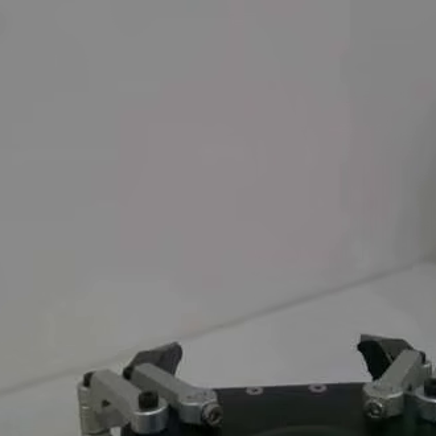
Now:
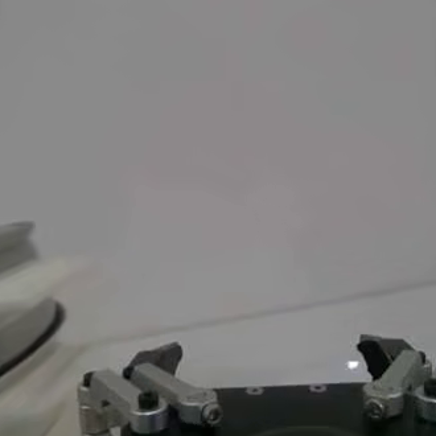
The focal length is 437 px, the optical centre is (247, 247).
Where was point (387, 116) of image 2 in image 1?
[273, 121]
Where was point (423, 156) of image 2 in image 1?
[313, 160]
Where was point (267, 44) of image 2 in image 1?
[137, 48]
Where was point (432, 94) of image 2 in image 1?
[316, 96]
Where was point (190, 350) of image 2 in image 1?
hidden
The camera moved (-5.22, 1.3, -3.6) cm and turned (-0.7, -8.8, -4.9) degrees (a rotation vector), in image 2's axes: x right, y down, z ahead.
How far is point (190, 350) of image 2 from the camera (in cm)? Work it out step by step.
Match in image 1: hidden, so can't triangulate
Depth by eye ≈ 57.8 cm
